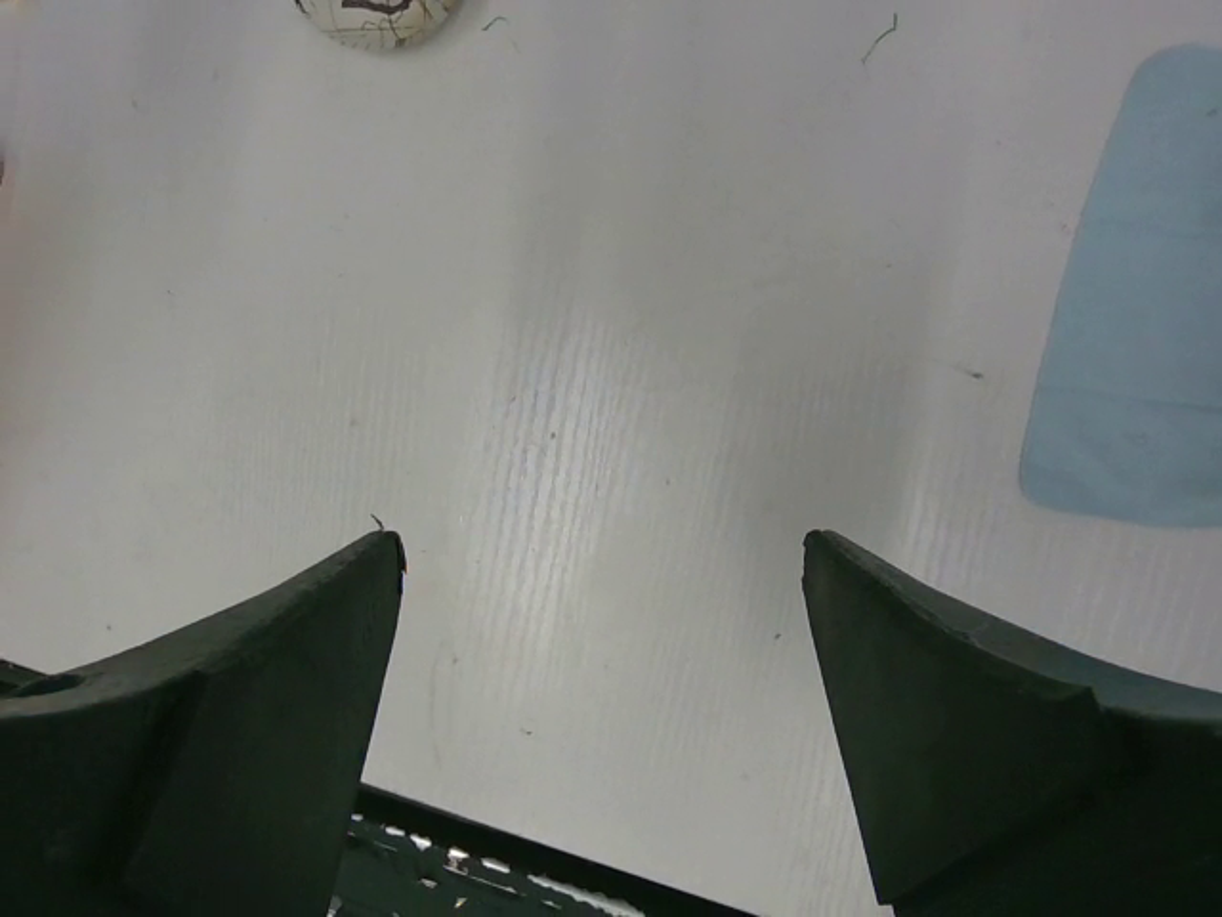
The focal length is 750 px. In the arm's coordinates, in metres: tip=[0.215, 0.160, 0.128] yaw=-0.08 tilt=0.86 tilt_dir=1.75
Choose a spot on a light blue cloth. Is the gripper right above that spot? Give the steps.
Light blue cloth: pixel (1127, 409)
Going straight down, the gripper lands at: (698, 487)
Error right in the image ≈ 0.132 m
Error up in the image ≈ 0.028 m
Image right, in the arm's axes = (cos(yaw), sin(yaw)) = (cos(-0.08), sin(-0.08)) = (0.997, -0.080)
Image up, in the arm's axes = (-sin(yaw), cos(yaw)) = (0.080, 0.997)
Move = error right × image right + error up × image up = 0.132 × (0.997, -0.080) + 0.028 × (0.080, 0.997) = (0.134, 0.017) m
Target = tip + move = (0.215, 0.160) + (0.134, 0.017) = (0.349, 0.177) m
Length of the move = √(0.134² + 0.017²) = 0.135 m
Lined up (within 0.02 m)? 0.135 ≥ 0.02, so no
